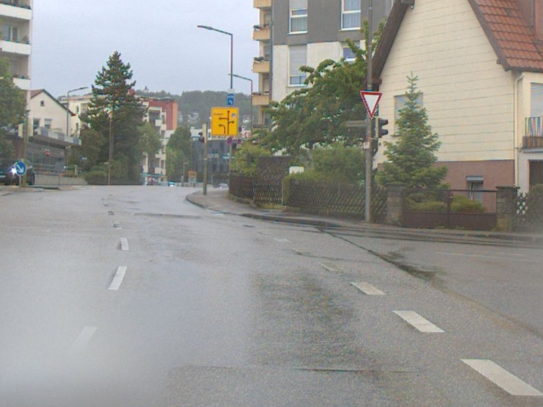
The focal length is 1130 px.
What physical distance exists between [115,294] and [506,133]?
71.0ft

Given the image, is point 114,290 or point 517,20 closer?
point 114,290

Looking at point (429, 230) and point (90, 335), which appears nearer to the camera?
point (90, 335)

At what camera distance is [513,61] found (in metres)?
32.2

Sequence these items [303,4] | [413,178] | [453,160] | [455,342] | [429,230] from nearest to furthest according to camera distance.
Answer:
[455,342], [429,230], [413,178], [453,160], [303,4]

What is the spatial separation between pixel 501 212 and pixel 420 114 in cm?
462

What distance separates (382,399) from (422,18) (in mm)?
30138

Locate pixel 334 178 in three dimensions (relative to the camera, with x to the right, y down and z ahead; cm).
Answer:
(202, -77, 3589)

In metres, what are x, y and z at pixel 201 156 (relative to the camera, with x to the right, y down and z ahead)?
(-3.86, -2.49, 62.62)

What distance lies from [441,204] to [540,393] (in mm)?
23445

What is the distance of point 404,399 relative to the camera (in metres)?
7.73

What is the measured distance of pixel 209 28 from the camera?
62.1 metres

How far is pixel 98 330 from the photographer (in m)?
10.5

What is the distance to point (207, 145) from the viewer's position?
169 feet

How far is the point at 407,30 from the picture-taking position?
3743cm

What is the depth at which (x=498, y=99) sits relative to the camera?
33221mm

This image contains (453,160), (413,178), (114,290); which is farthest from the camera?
(453,160)

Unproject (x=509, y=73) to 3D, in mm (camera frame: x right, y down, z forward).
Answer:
(6934, -3623, 32722)

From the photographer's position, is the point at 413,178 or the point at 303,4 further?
the point at 303,4

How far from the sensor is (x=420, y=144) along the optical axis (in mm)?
32141

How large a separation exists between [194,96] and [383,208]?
31.7 metres

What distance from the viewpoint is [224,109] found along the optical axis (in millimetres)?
62383

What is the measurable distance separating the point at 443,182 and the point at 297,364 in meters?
23.5
